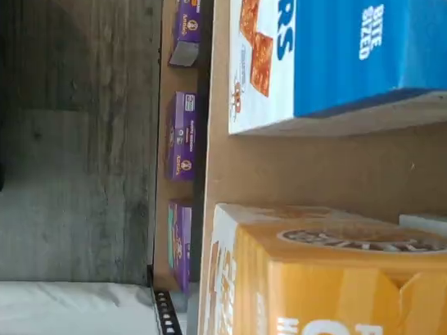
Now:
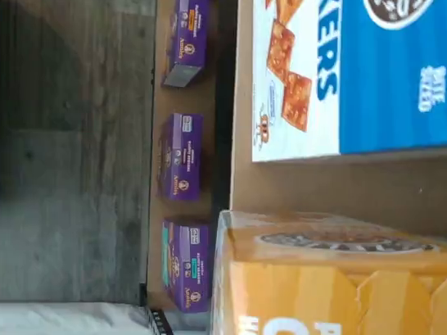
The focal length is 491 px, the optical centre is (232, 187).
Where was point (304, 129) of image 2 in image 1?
[266, 94]
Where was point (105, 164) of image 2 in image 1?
[112, 144]
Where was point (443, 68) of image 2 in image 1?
[381, 6]
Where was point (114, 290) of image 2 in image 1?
[122, 271]
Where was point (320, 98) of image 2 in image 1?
[279, 58]
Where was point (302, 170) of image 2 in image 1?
[283, 144]
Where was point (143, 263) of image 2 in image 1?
[151, 244]
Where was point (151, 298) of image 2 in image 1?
[156, 279]
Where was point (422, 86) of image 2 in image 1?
[363, 30]
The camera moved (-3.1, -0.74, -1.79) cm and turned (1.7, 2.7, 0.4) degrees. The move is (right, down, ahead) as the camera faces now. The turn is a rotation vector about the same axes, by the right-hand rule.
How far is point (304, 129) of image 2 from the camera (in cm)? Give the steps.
In image 1: (266, 94)
Lens distortion: small
With the camera's turn undone = (266, 94) rotated by (-1.7, -2.7, -0.4) degrees = (242, 109)
Parallax in x = 242 - 304 = -62 px
Pixels from centre = 242 - 232 = 10 px
Depth = (focal length * move right - pixels from centre * move ahead) / parallax = (491 * (-3.1) - 10 * (-1.79)) / (-62) = (-1522.1 - (-17.9)) / (-62) = -1504.2 / (-62) = 24.3 cm
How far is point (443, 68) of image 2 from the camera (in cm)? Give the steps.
In image 1: (381, 6)
Lens distortion: small
With the camera's turn undone = (381, 6) rotated by (-1.7, -2.7, -0.4) degrees = (353, 24)
Parallax in x = 353 - 443 = -90 px
Pixels from centre = 353 - 232 = 121 px
Depth = (focal length * move right - pixels from centre * move ahead) / parallax = (491 * (-3.1) - 121 * (-1.79)) / (-90) = (-1522.1 - (-216.59)) / (-90) = -1305.51 / (-90) = 14.5 cm
